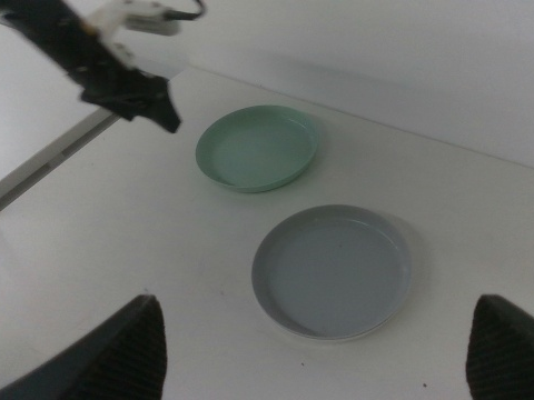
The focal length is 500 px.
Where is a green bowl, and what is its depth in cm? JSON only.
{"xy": [257, 148], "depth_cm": 76.4}
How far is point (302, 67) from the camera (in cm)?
79.0
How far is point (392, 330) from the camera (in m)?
0.534
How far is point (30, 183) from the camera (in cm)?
78.7
